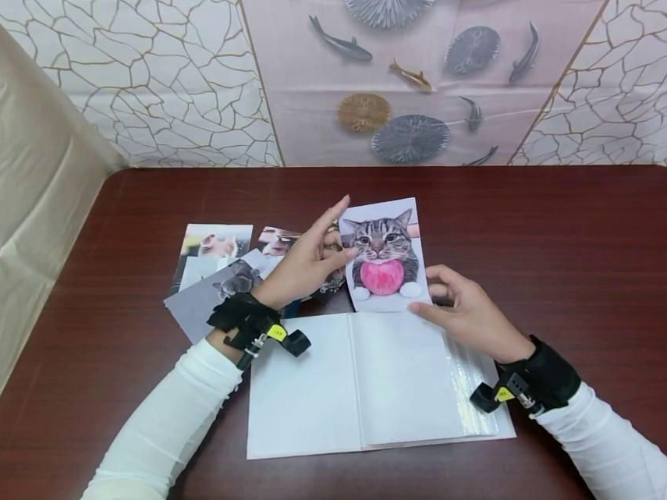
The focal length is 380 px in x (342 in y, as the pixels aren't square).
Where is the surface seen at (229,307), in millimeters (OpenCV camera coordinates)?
(-116, 70, 428)

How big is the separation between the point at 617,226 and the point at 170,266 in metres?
0.69

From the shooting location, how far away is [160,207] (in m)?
0.64

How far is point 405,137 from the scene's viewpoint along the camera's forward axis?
0.59m

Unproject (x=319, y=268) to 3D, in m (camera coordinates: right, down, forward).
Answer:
(-0.017, 0.025, 0.459)

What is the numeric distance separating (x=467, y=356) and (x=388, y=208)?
225 mm

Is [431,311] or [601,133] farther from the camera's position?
[601,133]

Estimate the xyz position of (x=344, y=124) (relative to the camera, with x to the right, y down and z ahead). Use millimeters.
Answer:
(17, -210, 565)

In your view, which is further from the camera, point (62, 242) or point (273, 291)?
point (62, 242)

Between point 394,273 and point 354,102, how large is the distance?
272 mm

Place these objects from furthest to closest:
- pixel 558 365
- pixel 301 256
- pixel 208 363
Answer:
1. pixel 301 256
2. pixel 208 363
3. pixel 558 365

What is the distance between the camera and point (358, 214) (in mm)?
484

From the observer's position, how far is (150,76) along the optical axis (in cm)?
49.0

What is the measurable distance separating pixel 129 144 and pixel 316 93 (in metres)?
0.33

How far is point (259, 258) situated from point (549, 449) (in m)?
0.46

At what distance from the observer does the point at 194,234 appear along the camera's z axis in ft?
1.98

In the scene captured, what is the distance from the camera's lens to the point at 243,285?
0.55 m

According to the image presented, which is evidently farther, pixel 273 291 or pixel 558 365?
pixel 273 291

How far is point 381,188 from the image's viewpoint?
643 millimetres

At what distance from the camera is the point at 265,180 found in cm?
66.5

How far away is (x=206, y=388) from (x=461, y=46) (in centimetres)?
51.4

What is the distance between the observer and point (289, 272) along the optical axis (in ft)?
1.48

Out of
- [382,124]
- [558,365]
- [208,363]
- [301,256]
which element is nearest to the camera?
[558,365]
